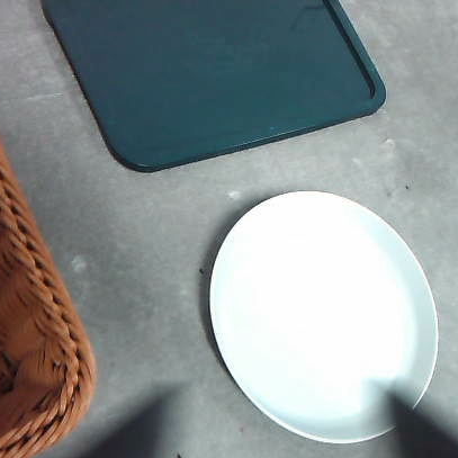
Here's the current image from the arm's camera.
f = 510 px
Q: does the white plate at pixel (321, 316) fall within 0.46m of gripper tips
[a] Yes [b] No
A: [a] Yes
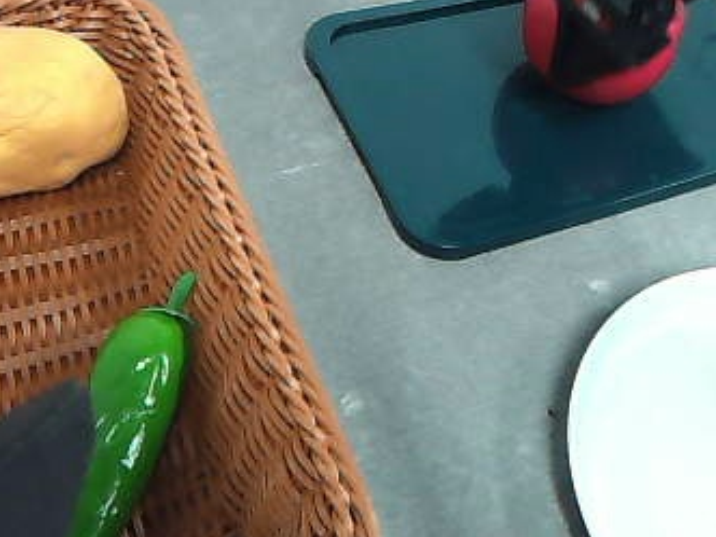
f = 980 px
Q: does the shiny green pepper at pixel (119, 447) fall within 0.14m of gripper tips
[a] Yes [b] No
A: [b] No
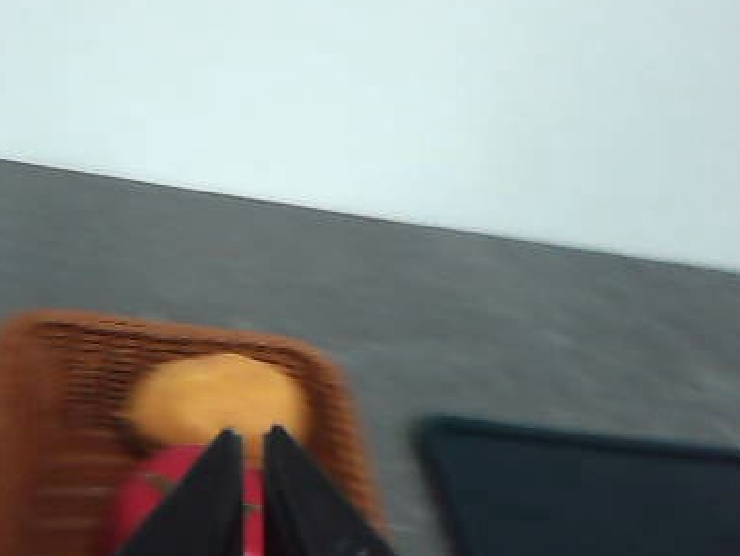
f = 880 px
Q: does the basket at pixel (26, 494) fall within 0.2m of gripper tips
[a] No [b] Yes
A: [a] No
